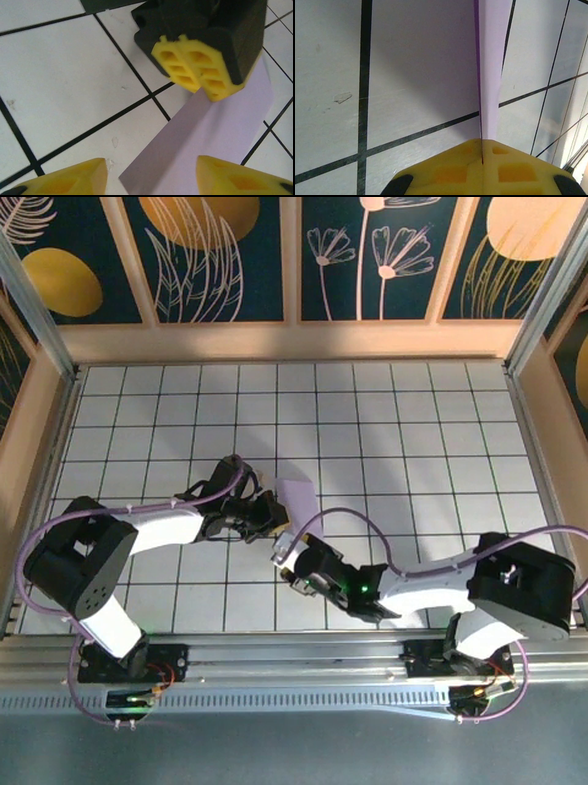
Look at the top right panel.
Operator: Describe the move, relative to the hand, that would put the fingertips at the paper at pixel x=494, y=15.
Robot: right 1.0 cm, up 3.9 cm and forward 7.2 cm
